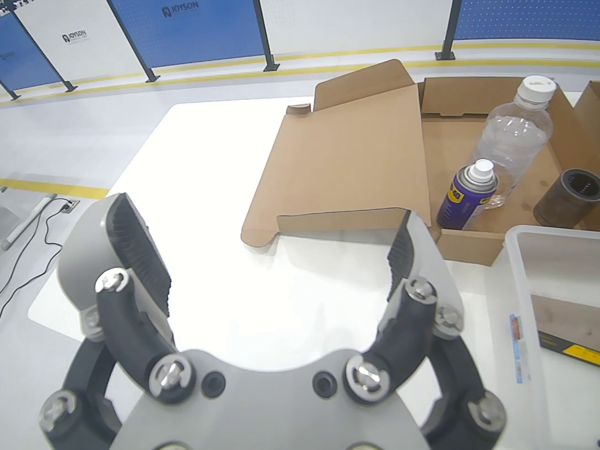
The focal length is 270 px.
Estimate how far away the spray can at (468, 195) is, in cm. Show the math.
Physical size ≈ 4.3 cm
Edge pixels: (451, 185), (484, 205)
Size in pixels = √((484 - 451)² + (205 - 185)²) = 39 px
Depth = focal length · physical size / size in pixels = 270 · 4.3 / 39 = 29.8 cm
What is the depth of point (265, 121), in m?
0.611
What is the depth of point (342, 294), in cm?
34.2
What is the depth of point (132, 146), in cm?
216.8
